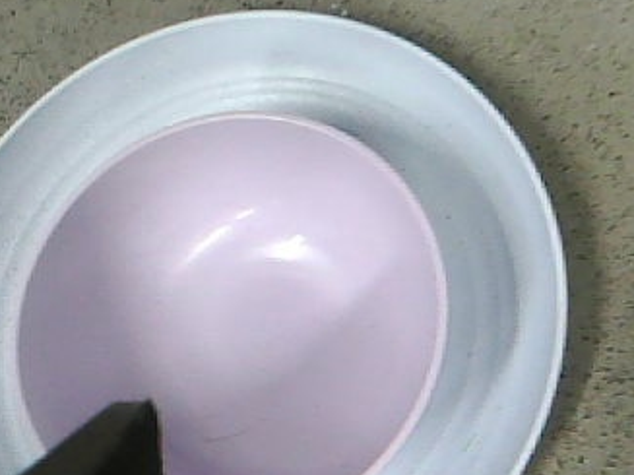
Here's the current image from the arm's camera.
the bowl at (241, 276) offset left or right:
63 mm left
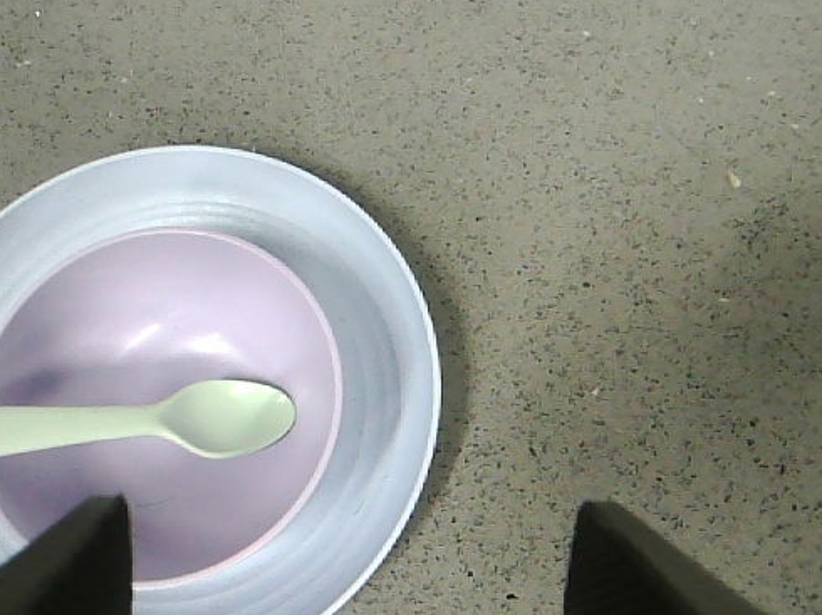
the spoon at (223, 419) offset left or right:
52 mm left
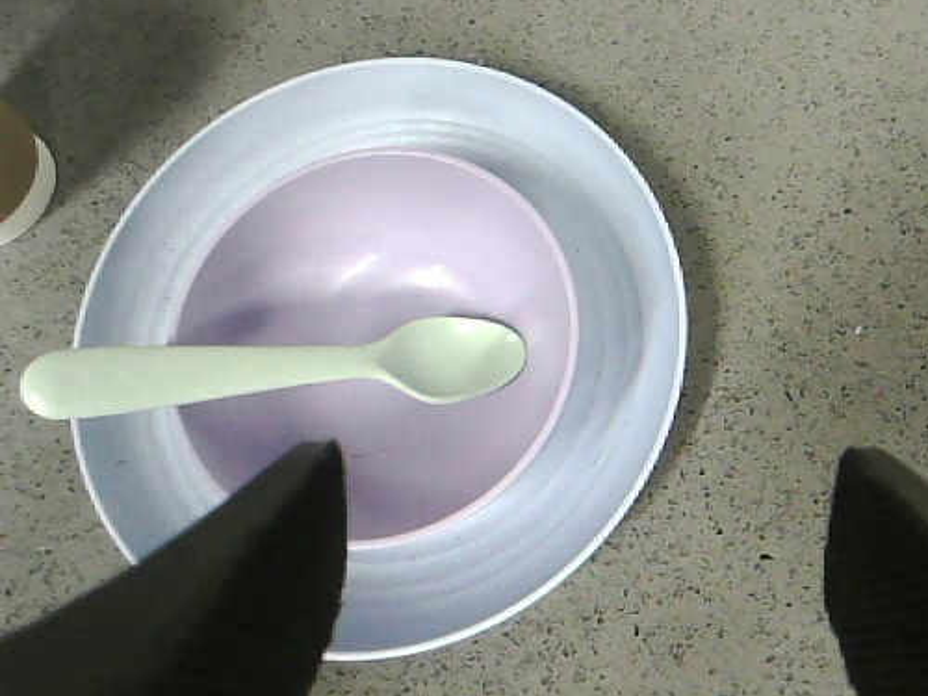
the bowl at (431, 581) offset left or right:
55 mm left
